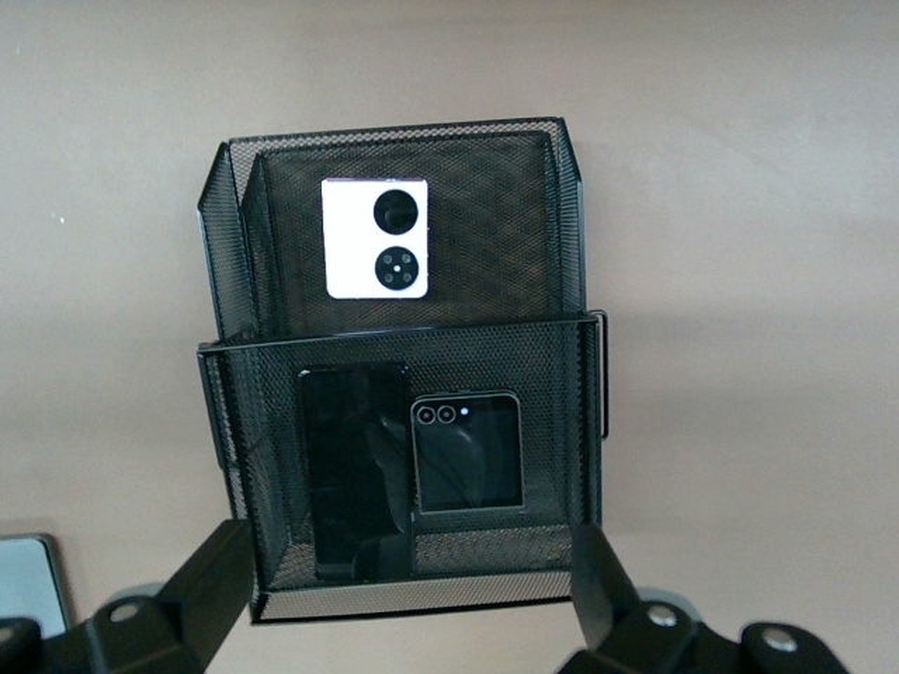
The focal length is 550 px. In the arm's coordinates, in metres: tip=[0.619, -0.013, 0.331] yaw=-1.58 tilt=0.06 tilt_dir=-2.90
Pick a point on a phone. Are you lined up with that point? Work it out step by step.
Phone: at (357, 438)
Where the gripper would land: (429, 378)
Gap right in the picture ≈ -0.049 m
Gap up in the picture ≈ -0.039 m
Picture right, in the arm's axes = (cos(yaw), sin(yaw)) = (cos(-1.58), sin(-1.58)) = (-0.009, -1.000)
Picture up, in the arm's axes = (-sin(yaw), cos(yaw)) = (1.000, -0.009)
Move = gap right · picture right + gap up · picture up = -0.049 · (-0.009, -1.000) + (-0.039) · (1.000, -0.009) = (-0.039, 0.049) m
Goal = tip + move = (0.619, -0.013) + (-0.039, 0.049) = (0.580, 0.036) m
Length of the move = √((-0.039)² + 0.049²) = 0.063 m
Lined up (within 0.02 m)? 0.063 ≥ 0.02, so no
